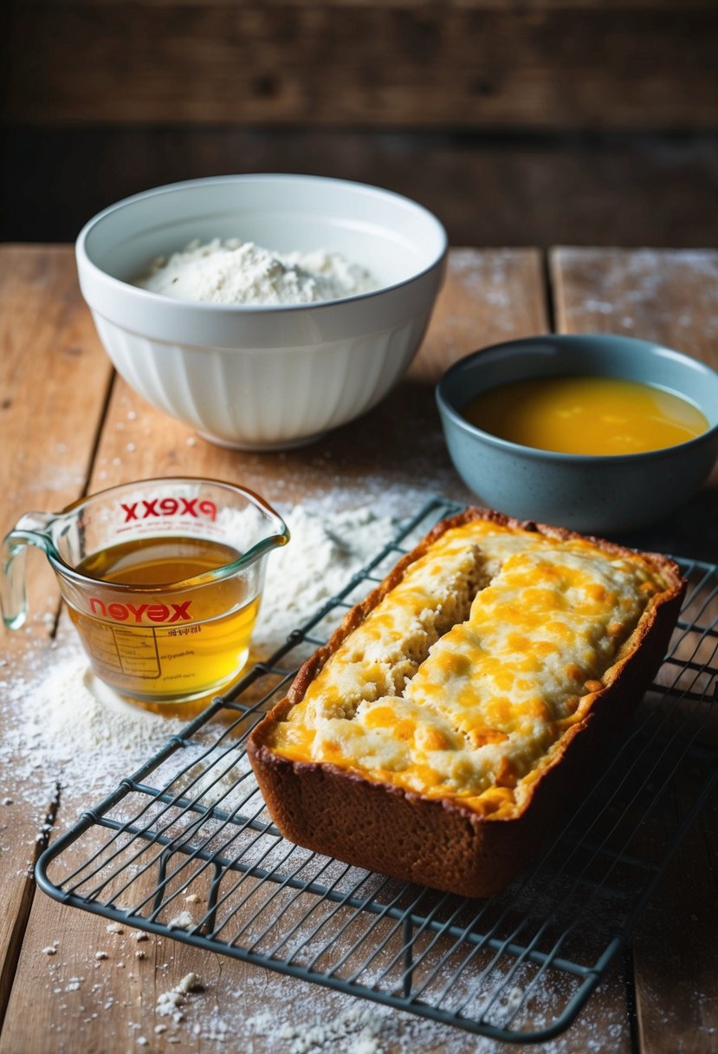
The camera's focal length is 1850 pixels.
<question>I'd like the distance from the camera to the ceramic bowl at (262,342). Give it in centimeters.</question>
<answer>105.3</answer>
<question>What distance is the bowl rim at (252,308) from the camera at in centimeters?</question>
<answer>103.8</answer>
<question>quick check: the melted butter in bowl at (586,414) or the baked loaf at (465,701) closer to cam?</question>
<answer>baked loaf</answer>
<question>Estimate depth: pixel (245,352). Give it in centimeters.</question>
<answer>105.7</answer>
<question>Checking: how far is pixel (171,455) from my camera right now in centimeters?</question>
<answer>115.6</answer>
